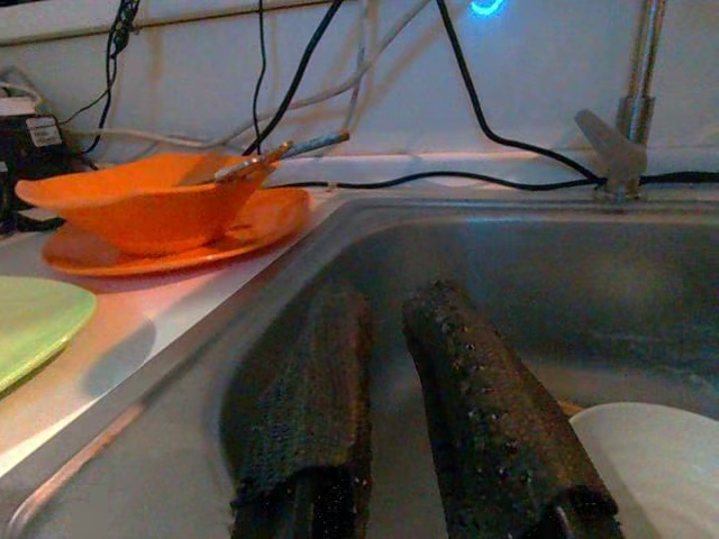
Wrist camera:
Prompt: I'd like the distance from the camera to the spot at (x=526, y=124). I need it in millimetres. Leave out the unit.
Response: 452

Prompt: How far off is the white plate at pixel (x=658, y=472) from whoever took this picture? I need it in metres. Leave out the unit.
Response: 0.302

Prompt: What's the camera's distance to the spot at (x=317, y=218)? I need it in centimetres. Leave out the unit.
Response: 42.9

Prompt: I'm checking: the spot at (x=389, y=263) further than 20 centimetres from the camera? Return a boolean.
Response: true

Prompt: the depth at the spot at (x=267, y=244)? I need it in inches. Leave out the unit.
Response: 13.5

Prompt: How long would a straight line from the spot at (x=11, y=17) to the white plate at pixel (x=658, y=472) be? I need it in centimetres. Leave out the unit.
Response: 83.9

